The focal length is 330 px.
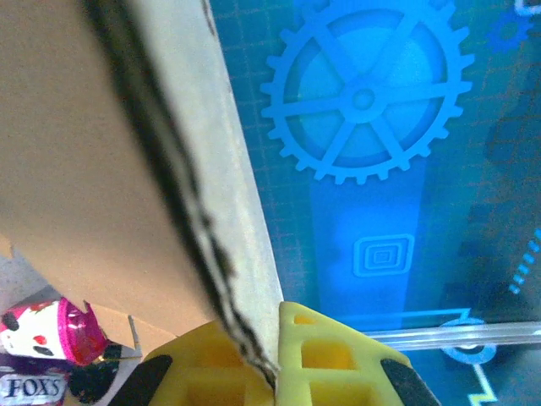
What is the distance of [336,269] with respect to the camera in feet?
2.231

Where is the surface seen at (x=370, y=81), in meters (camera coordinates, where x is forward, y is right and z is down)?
(0.446, 0.136, -0.164)

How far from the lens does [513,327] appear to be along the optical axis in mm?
768

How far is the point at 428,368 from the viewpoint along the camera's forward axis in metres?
0.758

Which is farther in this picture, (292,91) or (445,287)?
(445,287)

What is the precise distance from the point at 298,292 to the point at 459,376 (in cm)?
41.4

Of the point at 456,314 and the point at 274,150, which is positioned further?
the point at 456,314

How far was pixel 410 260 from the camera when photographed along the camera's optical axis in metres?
0.660

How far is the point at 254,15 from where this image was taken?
399 mm

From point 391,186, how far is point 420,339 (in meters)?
0.462

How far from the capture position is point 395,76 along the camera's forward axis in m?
0.441

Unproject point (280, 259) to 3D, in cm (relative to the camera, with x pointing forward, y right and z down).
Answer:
(66.4, 2.0, 11.4)

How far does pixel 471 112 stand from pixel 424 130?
0.215 ft

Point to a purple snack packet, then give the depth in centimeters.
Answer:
[32, 387], 40.7 centimeters

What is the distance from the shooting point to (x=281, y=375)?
5.8cm

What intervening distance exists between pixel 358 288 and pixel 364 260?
9.2cm

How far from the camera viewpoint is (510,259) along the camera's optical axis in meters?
0.647

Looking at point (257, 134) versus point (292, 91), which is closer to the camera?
point (292, 91)
